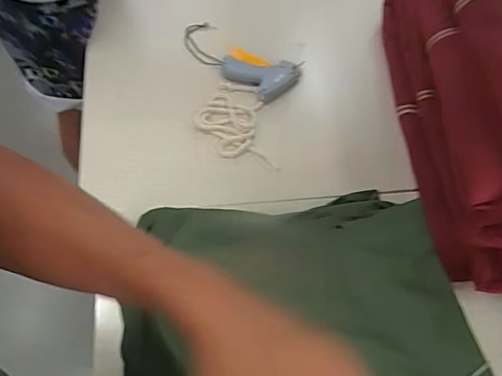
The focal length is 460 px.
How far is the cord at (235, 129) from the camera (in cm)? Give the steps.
Edges: (229, 81), (229, 158)
True size ≈ 11.8 cm
Size in pixels = 158 - 81 = 77 px
Depth = focal length · true size / size in pixels = 460 · 11.8 / 77 = 70.5 cm
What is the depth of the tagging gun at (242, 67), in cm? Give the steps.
Edges: (183, 35), (295, 84)
True size ≈ 20.6 cm
Size in pixels = √((295 - 183)² + (84 - 35)²) = 122 px
Depth = focal length · true size / size in pixels = 460 · 20.6 / 122 = 77.7 cm
